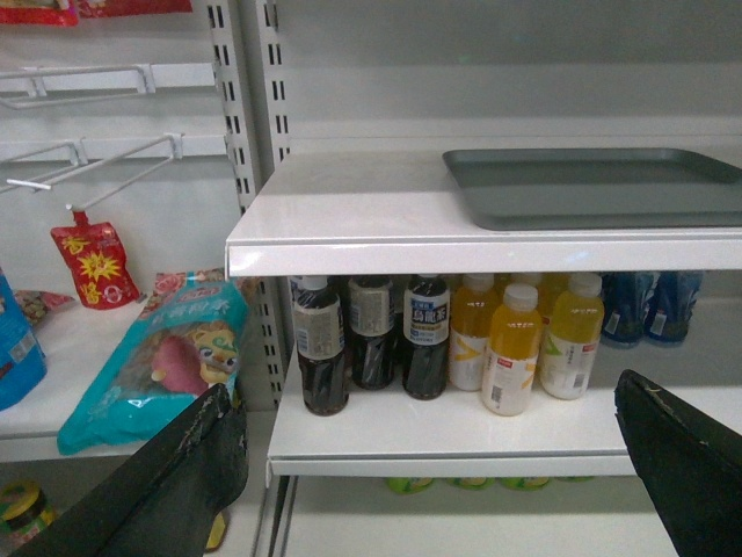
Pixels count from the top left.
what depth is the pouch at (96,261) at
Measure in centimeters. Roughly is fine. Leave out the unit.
78
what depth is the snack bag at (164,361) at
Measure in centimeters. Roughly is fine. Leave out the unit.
61
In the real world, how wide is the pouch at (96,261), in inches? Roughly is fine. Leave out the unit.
4
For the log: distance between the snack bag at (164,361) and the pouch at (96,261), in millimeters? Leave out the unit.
289
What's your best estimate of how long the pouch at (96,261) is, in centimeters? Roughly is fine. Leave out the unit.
17
